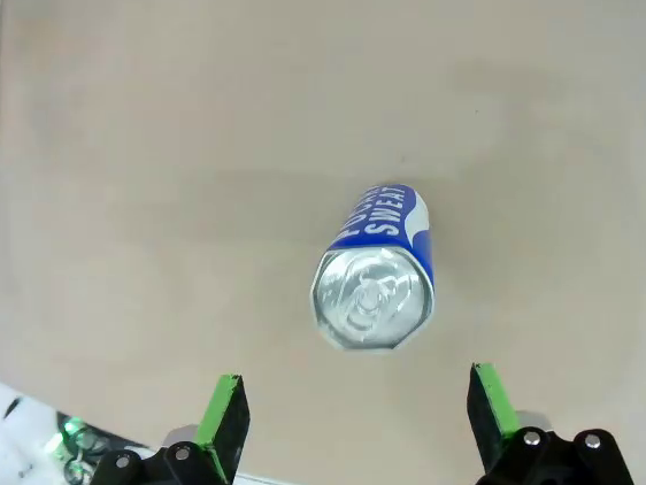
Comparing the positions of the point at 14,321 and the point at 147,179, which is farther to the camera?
the point at 14,321

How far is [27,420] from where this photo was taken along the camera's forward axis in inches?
21.37

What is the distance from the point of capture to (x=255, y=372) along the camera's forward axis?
336 millimetres

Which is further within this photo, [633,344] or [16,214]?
[16,214]

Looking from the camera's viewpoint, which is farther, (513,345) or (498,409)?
(513,345)

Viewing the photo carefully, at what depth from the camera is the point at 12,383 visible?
0.45m

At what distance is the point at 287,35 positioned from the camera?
0.25 meters

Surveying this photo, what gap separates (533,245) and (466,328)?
0.08 m

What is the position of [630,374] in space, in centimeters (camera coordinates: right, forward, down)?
(25.4, 26.6, 10.8)

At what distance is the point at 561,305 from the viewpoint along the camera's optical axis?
0.26 metres

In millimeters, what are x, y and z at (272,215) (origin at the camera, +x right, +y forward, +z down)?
(-35, 290, -19)

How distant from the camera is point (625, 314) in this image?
0.25 m

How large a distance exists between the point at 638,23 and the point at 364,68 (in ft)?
0.65

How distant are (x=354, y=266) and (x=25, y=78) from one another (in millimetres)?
370

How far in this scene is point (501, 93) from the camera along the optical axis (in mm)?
234

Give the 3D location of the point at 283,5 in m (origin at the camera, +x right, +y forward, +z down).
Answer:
(-0.027, 0.246, -0.158)

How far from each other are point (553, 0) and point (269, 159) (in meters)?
0.22

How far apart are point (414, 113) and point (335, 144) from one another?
0.181 ft

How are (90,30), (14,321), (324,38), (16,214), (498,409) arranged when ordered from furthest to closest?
1. (14,321)
2. (16,214)
3. (90,30)
4. (324,38)
5. (498,409)

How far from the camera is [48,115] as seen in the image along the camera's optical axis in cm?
30.8

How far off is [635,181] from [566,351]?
0.448 ft

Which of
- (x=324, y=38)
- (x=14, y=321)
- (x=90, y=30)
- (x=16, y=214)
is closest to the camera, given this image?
(x=324, y=38)

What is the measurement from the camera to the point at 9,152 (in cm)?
33.0
